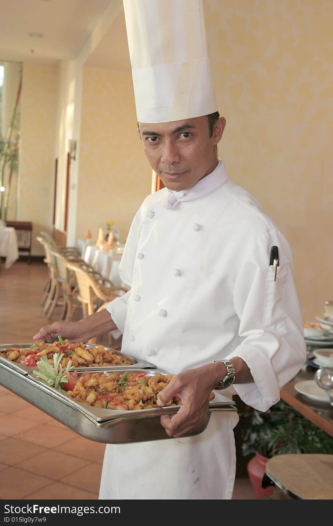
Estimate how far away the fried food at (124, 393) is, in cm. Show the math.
Edge pixels: (63, 387), (165, 387)
Actual size ≈ 20.0 cm
Size in pixels = 165 - 63 = 102 px
Focal length ≈ 580 px
Distance from the camera = focal length * actual size / size in pixels = 580 * 20.0 / 102 = 113.7 cm
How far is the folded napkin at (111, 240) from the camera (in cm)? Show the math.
Edge pixels: (110, 231), (110, 249)
Actual size ≈ 21.4 cm
Size in pixels = 249 - 231 = 18 px
Distance from the camera = focal length * actual size / size in pixels = 580 * 21.4 / 18 = 689.6 cm
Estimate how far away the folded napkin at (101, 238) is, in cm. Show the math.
Edge pixels: (102, 228), (98, 247)
Actual size ≈ 24.0 cm
Size in pixels = sqrt((102 - 98)^2 + (247 - 228)^2) = 19 px
Distance from the camera = focal length * actual size / size in pixels = 580 * 24.0 / 19 = 732.6 cm
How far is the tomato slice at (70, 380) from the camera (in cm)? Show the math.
Edge pixels: (73, 372), (67, 391)
Actual size ≈ 4.2 cm
Size in pixels = sqrt((73 - 67)^2 + (391 - 372)^2) = 20 px
Distance from the camera = focal length * actual size / size in pixels = 580 * 4.2 / 20 = 121.8 cm
